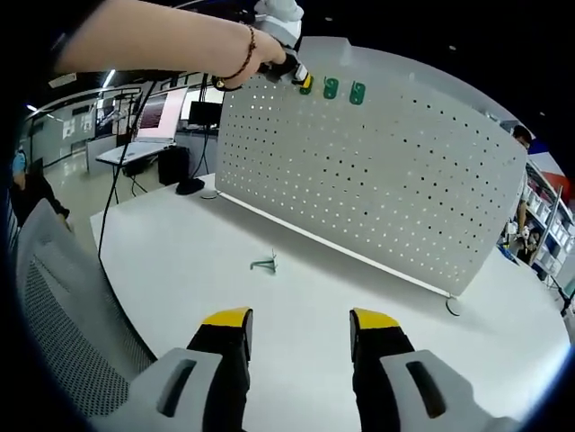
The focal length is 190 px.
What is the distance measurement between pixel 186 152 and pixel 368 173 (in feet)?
8.303

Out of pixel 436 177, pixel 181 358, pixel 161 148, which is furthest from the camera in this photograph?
pixel 161 148

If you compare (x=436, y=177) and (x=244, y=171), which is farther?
(x=244, y=171)

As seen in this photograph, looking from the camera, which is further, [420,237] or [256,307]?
[420,237]

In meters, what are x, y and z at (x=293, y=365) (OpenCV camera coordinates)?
(-0.006, 0.168, 0.173)

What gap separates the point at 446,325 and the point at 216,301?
15.89 inches

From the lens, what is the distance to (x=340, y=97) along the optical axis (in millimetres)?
289

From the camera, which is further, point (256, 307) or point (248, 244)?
point (248, 244)

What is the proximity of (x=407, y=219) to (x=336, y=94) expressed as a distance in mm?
266

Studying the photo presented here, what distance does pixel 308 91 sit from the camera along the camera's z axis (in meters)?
0.310

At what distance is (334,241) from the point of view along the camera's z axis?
0.401 meters

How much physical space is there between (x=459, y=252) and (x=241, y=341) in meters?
0.401

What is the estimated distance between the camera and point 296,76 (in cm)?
22.7

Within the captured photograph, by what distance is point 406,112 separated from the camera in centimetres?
24.6

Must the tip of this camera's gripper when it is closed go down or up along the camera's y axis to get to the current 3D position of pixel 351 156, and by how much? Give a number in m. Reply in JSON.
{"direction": "up", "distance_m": 0.172}

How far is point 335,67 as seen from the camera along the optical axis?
266mm

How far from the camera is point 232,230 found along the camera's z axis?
0.385 metres

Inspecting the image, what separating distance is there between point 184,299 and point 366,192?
1.144ft

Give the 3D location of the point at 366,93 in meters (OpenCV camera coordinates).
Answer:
(0.119, -0.224, 0.265)

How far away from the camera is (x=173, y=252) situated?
28.5 cm

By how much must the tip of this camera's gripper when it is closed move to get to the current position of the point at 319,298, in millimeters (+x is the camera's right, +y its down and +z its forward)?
(21, 65, 149)

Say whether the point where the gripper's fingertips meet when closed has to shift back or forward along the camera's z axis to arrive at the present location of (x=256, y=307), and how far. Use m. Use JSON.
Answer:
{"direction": "forward", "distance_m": 0.112}

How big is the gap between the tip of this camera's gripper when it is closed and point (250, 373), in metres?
0.132

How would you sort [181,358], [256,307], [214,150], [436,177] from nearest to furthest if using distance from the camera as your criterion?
[181,358] → [256,307] → [436,177] → [214,150]

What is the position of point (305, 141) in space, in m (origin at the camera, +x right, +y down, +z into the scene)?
(0.015, -0.155, 0.353)

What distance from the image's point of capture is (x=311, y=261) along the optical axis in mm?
353

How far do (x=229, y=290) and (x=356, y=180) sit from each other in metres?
0.285
